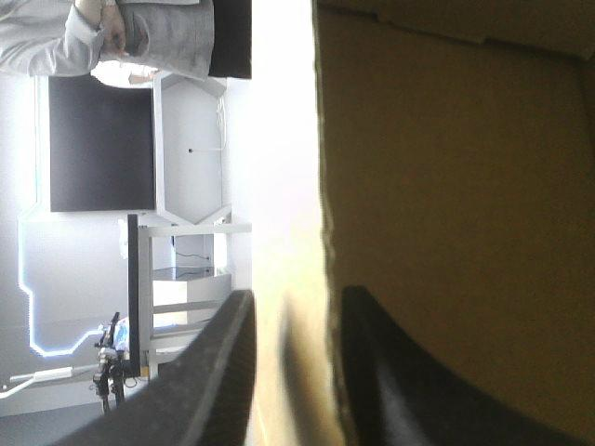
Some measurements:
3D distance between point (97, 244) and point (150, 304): 2.42 m.
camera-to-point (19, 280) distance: 4.40 m.
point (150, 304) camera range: 2.51 m.
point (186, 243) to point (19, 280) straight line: 1.75 m.
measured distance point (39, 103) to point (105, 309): 2.20 m.
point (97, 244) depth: 4.61 m.
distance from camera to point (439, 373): 0.08 m.
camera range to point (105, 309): 4.53 m.
